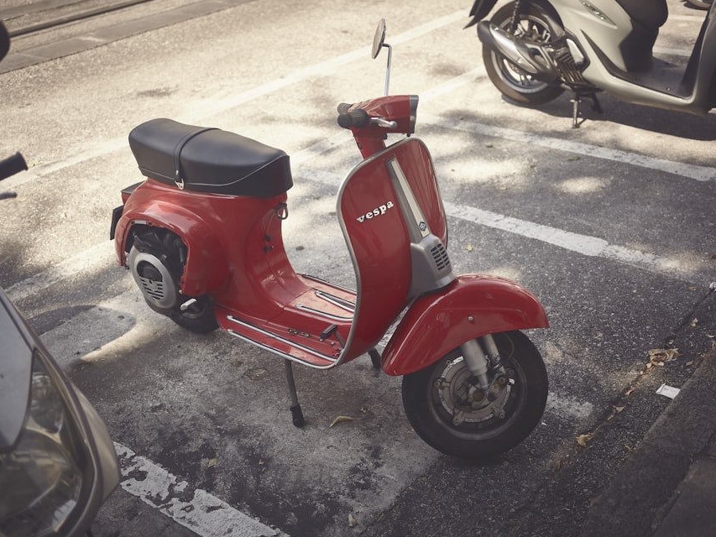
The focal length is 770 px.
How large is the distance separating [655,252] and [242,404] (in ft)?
8.09

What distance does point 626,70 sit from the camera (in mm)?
5604

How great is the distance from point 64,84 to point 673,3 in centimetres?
668

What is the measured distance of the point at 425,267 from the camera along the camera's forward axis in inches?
115

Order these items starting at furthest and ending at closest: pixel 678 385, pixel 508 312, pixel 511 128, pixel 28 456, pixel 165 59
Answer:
pixel 165 59, pixel 511 128, pixel 678 385, pixel 508 312, pixel 28 456

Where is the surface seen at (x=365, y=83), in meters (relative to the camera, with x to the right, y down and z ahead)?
(0.07, -1.70, 7.06)

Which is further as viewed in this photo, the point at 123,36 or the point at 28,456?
the point at 123,36

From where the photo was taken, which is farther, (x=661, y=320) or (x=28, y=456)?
(x=661, y=320)

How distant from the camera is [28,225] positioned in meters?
5.14

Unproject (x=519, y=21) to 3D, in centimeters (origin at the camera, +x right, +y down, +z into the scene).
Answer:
(128, -197, 611)

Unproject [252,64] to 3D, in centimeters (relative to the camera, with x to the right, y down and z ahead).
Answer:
(-108, -208, 779)

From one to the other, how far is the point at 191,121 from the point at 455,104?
7.38 ft

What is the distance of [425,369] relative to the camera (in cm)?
291

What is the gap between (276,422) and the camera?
3.37m

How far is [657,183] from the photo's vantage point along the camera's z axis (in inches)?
201

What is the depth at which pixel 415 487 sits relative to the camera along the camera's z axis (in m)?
2.95

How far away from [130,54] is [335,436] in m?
6.36

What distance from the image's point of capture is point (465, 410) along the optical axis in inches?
118

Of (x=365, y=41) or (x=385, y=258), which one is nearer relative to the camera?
(x=385, y=258)

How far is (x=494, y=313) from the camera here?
2817 millimetres

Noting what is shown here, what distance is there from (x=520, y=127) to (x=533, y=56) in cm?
55

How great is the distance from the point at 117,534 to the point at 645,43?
4829 millimetres

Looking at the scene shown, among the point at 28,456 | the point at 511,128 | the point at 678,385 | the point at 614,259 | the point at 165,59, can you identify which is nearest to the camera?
the point at 28,456
